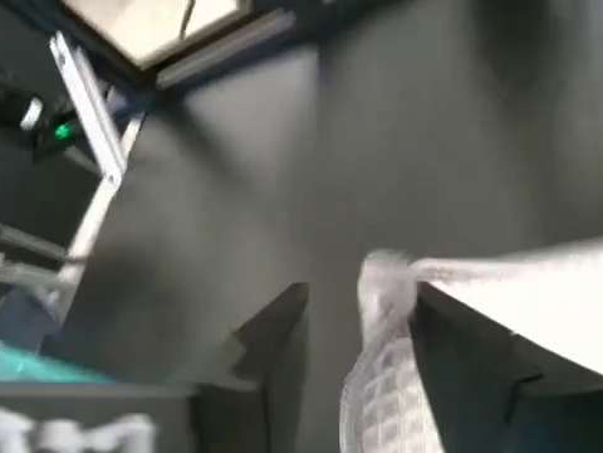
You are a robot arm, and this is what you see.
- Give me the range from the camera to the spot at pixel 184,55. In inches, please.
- I'd say 17.1 inches.
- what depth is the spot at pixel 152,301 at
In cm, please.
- It's about 30.5 centimeters away.
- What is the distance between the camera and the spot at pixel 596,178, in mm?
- Around 166 millimeters.
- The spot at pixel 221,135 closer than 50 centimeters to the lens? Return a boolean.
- True
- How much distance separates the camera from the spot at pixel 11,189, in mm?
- Estimated at 2090 millimeters.
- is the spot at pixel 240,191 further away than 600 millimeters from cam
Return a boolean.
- False
